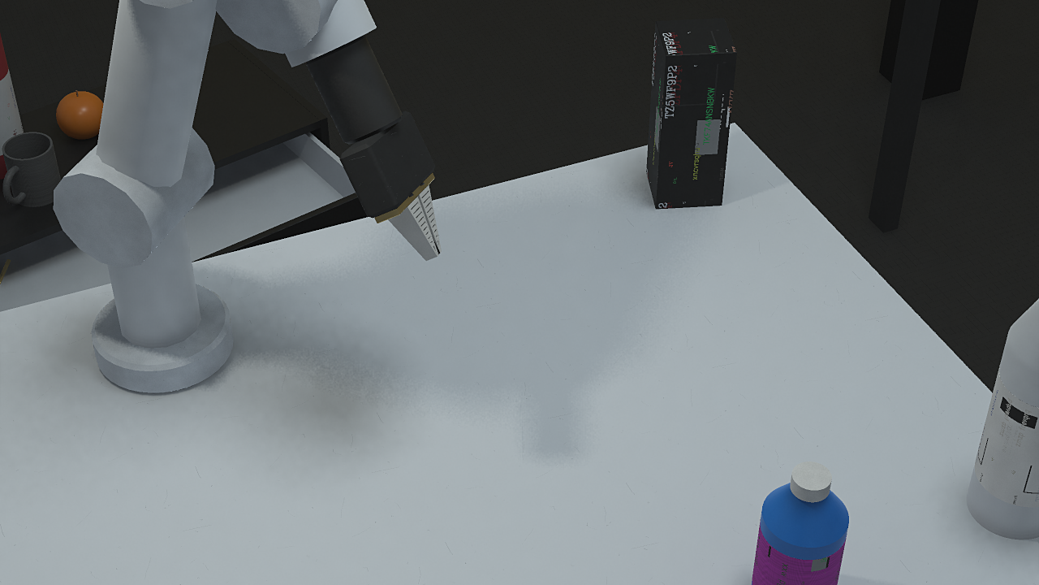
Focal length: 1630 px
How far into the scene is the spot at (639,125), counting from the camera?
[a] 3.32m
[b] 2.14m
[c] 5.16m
a

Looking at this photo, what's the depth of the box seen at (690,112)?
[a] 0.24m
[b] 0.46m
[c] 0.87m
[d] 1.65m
d

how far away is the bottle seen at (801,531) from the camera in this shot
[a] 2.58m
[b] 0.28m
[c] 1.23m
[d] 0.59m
c

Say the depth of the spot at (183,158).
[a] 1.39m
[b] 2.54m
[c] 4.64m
a

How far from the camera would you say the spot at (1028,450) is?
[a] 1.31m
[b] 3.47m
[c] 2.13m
a

